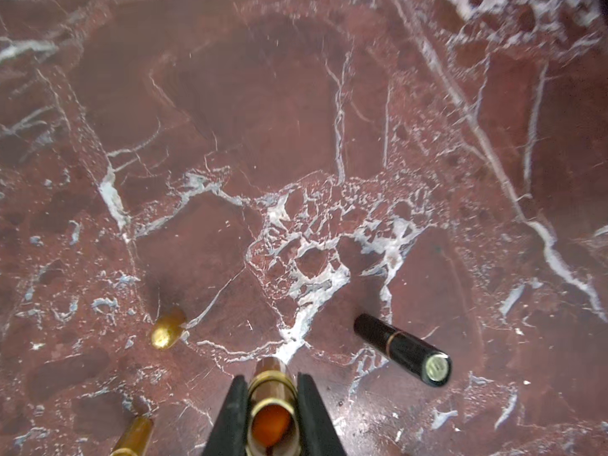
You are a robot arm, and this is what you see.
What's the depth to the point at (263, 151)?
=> 22.1 centimeters
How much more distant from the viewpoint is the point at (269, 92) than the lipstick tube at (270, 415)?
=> 13.9 centimeters
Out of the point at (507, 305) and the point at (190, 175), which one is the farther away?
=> The point at (507, 305)
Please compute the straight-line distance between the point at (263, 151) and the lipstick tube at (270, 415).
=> 17.6 centimeters
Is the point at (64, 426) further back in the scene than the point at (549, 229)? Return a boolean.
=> False
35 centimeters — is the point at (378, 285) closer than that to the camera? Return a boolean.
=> True
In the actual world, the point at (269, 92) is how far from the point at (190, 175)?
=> 9.0 centimeters
